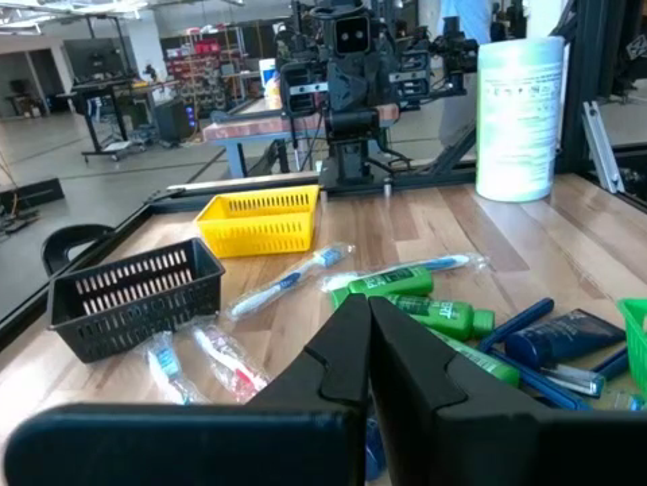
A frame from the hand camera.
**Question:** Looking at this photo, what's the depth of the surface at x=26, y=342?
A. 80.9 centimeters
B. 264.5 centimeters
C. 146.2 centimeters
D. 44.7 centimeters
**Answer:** D

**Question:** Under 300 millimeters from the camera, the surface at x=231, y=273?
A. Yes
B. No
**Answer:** B

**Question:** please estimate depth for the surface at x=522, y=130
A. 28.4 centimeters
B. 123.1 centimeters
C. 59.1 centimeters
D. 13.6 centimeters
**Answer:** C

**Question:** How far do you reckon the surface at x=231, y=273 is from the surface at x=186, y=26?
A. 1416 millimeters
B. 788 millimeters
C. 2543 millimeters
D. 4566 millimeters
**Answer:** D

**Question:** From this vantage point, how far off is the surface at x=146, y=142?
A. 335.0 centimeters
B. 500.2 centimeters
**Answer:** B

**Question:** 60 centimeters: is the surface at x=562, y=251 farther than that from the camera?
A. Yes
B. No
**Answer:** B

